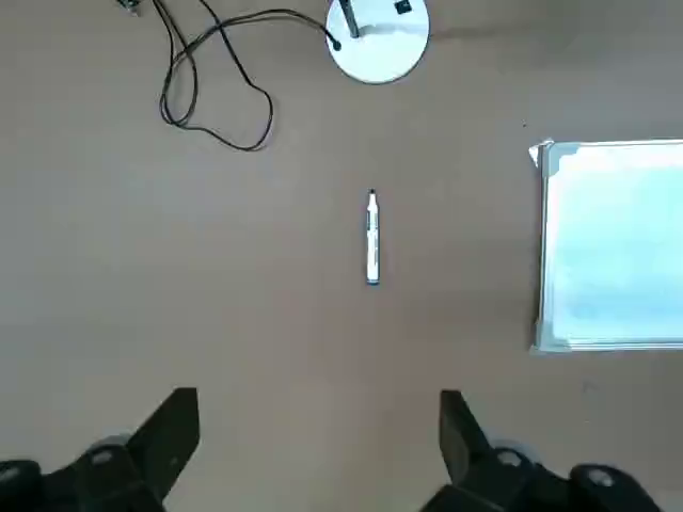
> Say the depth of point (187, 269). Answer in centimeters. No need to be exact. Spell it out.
sixty-three centimetres
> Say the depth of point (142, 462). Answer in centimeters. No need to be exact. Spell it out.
eleven centimetres
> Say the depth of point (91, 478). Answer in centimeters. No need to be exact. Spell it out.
nine centimetres
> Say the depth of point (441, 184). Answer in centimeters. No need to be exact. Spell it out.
fifty-nine centimetres
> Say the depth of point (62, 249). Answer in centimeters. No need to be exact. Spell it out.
sixty-three centimetres
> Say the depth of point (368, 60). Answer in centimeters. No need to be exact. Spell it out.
fifty-six centimetres
